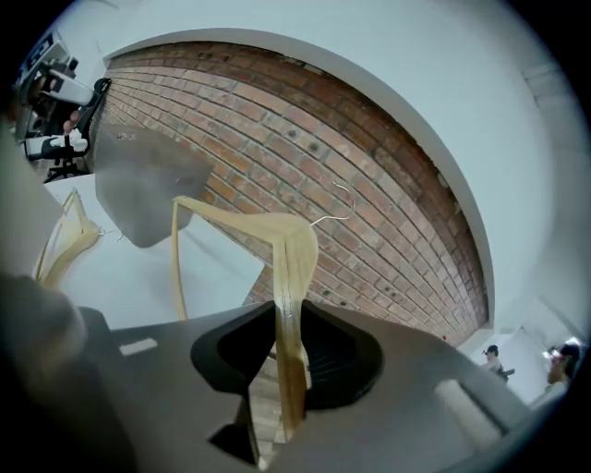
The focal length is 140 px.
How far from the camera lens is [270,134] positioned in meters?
0.403

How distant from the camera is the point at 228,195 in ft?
1.606

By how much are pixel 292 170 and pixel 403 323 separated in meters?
0.989

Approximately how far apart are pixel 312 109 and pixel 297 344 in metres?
0.555

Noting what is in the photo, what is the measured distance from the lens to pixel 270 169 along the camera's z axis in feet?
1.451

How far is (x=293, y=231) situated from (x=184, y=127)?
2.287 feet

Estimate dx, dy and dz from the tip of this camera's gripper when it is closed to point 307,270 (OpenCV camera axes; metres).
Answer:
(0.020, -0.019, 0.017)

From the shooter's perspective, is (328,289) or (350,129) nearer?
(350,129)

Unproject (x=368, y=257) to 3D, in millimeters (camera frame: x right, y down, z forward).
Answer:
(297, 94, 497)

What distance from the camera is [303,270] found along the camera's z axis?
4.81 inches

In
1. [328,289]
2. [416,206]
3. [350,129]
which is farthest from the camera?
[328,289]

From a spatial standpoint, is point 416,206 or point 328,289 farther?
point 328,289

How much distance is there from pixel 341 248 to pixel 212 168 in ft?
1.669

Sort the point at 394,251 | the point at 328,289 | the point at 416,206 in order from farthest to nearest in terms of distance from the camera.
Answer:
1. the point at 328,289
2. the point at 394,251
3. the point at 416,206

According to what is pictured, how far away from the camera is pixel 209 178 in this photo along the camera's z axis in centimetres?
47.7

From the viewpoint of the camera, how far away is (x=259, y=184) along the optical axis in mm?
463

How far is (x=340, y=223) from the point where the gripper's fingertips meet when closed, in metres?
0.413

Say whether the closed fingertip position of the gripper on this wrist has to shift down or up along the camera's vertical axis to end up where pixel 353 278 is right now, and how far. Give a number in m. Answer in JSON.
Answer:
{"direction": "down", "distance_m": 0.136}

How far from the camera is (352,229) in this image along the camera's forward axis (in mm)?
472

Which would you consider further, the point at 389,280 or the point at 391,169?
the point at 389,280

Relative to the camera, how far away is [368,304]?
57.3 cm

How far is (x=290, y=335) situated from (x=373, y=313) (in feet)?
2.367

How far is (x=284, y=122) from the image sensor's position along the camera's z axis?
38.4cm

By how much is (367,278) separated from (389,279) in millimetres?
108

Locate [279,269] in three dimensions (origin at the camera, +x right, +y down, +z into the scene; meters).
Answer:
(-0.012, 0.032, 0.120)

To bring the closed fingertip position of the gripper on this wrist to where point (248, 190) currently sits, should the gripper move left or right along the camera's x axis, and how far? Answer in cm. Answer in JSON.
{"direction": "left", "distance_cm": 14.9}

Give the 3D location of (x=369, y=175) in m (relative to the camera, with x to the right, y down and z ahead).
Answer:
(0.254, -0.190, 0.404)
